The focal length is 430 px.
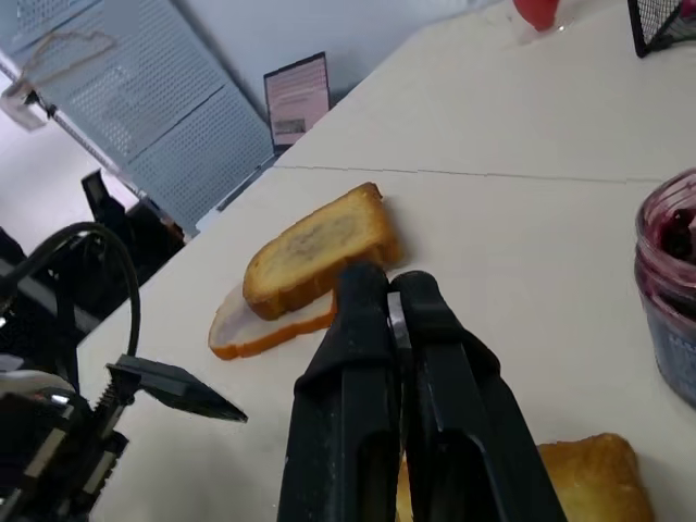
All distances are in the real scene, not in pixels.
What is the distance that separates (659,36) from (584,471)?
36.0 cm

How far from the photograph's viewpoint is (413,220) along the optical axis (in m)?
0.358

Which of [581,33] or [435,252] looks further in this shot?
[581,33]

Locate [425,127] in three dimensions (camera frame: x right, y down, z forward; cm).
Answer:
(9.3, -14.8, 47.5)

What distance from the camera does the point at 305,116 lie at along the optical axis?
1.055 m

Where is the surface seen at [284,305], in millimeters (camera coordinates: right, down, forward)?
(-46, 35, 336)

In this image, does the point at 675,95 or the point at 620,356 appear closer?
the point at 620,356

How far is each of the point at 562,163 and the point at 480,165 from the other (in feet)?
0.232

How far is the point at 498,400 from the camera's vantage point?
6.5 centimetres

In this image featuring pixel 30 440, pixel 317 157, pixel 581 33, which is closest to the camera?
pixel 30 440

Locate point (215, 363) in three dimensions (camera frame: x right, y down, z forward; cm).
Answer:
(-11.0, 8.9, 36.8)

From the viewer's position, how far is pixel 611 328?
0.203m

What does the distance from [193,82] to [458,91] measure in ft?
3.838

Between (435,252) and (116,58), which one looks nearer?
(435,252)

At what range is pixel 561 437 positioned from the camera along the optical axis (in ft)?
0.594

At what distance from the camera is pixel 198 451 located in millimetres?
297

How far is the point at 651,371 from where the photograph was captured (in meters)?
0.181

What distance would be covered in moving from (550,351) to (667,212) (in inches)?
3.71

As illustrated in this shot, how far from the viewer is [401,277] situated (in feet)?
0.313

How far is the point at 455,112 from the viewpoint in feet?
1.522

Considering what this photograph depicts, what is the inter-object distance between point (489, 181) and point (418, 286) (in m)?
0.276

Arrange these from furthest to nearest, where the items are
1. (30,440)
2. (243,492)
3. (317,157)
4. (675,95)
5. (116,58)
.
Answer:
(116,58), (317,157), (675,95), (243,492), (30,440)

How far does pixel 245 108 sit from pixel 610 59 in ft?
4.350
